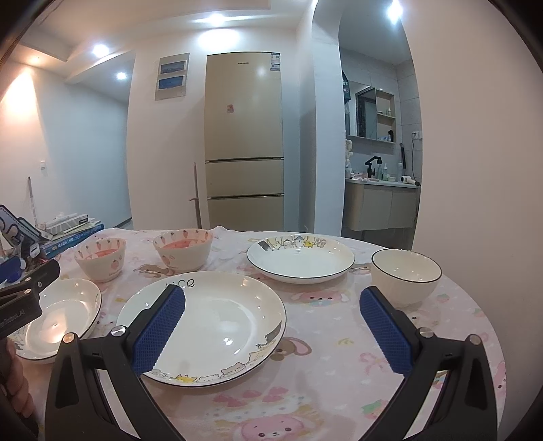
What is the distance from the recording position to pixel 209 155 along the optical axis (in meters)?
1.273

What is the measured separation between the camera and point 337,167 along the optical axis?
1.456 m

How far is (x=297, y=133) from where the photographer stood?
1.784 m

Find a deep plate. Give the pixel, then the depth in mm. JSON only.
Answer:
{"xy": [300, 256], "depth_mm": 442}

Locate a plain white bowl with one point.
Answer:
(406, 275)

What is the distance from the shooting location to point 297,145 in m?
1.815

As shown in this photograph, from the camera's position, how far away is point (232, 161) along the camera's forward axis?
1.301 m

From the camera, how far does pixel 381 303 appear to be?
3.16 inches

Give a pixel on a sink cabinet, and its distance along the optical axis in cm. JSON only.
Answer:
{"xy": [382, 207], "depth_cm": 159.1}

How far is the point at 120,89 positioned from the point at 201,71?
6.799 ft

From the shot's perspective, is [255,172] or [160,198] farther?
[160,198]

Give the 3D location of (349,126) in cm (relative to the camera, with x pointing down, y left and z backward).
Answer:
(-97.7, -77.1, -177.2)

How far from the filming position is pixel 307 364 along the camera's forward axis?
17.8cm

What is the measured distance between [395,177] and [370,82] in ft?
3.603

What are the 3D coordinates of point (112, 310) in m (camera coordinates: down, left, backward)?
(0.127, 0.237, -0.228)

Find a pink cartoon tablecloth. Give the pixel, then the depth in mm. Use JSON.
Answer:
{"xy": [326, 346], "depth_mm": 201}

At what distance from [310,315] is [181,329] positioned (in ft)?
0.547

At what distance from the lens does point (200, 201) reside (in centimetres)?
162.3

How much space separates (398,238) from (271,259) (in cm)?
225.1

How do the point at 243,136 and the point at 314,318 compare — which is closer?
the point at 314,318

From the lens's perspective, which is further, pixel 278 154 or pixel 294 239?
pixel 278 154
